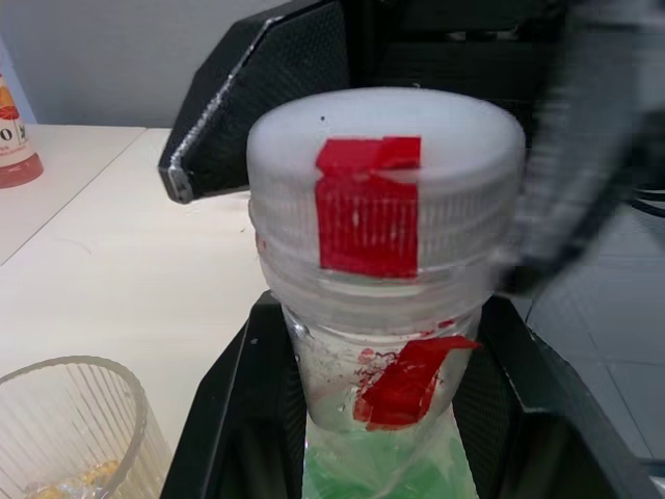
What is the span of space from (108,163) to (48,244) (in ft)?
0.56

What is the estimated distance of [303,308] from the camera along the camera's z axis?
0.193 feet

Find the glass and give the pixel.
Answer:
(73, 420)

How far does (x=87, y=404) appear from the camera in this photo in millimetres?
164

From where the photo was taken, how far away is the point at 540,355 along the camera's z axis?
61mm

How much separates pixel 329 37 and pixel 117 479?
0.442 ft

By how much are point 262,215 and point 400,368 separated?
1.15 inches

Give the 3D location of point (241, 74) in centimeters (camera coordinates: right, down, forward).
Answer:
(-1.3, -2.5, 5.9)

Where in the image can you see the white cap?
(384,136)

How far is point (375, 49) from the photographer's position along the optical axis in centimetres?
8.6

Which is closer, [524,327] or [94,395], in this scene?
[524,327]

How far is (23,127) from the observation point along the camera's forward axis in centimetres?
46.0

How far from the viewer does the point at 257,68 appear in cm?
6.0

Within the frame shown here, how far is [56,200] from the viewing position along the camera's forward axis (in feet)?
1.42

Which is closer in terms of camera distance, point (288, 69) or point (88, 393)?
point (288, 69)

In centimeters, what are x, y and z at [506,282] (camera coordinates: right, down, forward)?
(2.6, 0.5, 6.1)

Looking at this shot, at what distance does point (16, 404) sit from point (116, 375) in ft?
0.12

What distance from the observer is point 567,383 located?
0.191 ft

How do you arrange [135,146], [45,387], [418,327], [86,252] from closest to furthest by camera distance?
[418,327]
[45,387]
[86,252]
[135,146]
